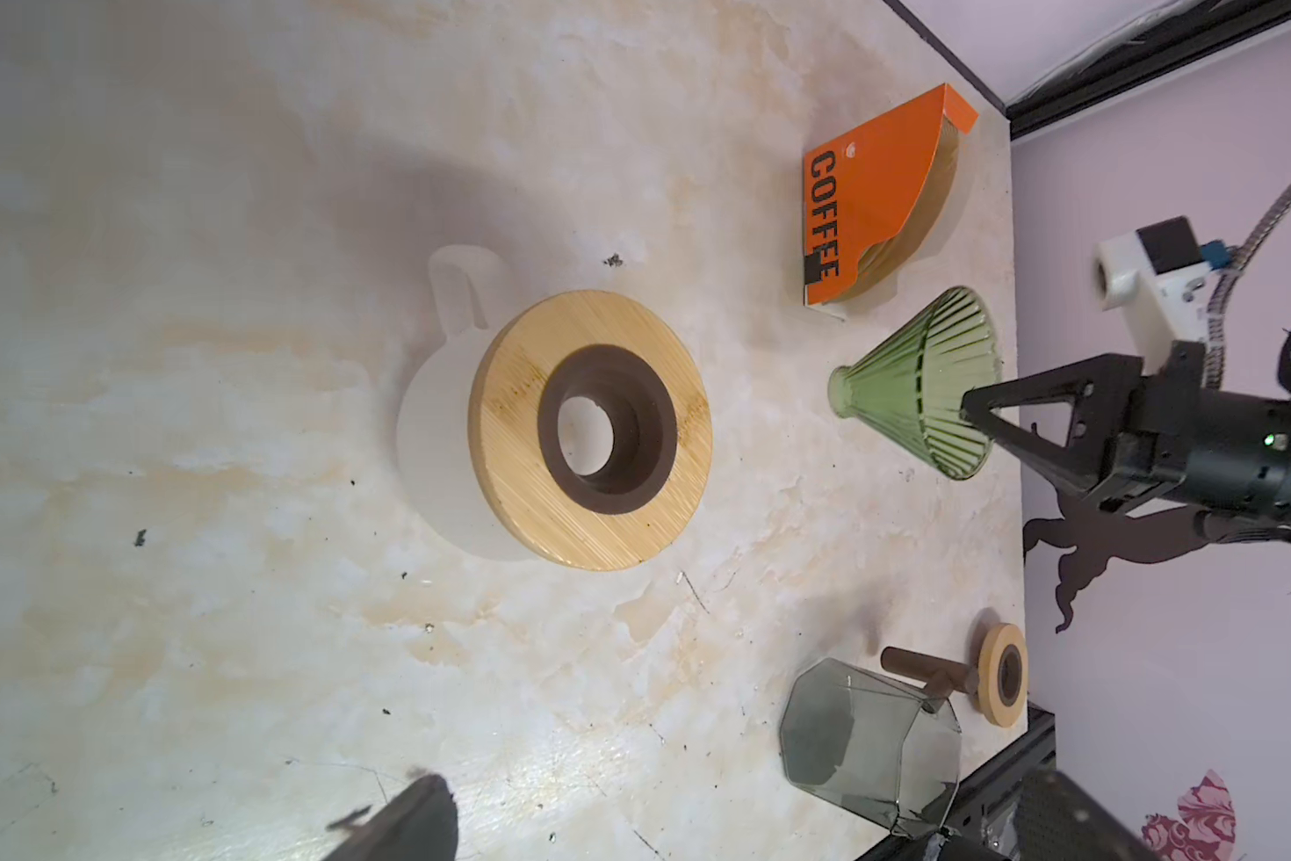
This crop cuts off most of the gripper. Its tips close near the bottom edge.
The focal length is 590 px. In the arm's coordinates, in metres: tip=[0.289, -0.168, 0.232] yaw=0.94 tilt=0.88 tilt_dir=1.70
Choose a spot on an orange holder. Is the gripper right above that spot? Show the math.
Orange holder: at (868, 184)
Where the gripper would land: (392, 640)
Error right in the image ≈ 0.270 m
Error up in the image ≈ 0.273 m
Image right, in the arm's axes = (cos(yaw), sin(yaw)) = (cos(0.94), sin(0.94)) = (0.590, 0.808)
Image up, in the arm's axes = (-sin(yaw), cos(yaw)) = (-0.808, 0.590)
Move = error right × image right + error up × image up = 0.270 × (0.590, 0.808) + 0.273 × (-0.808, 0.590) = (-0.061, 0.379) m
Goal = tip + move = (0.289, -0.168) + (-0.061, 0.379) = (0.228, 0.211) m
Length of the move = √((-0.061)² + 0.379²) = 0.384 m
Lined up (within 0.02 m)? 0.384 ≥ 0.02, so no
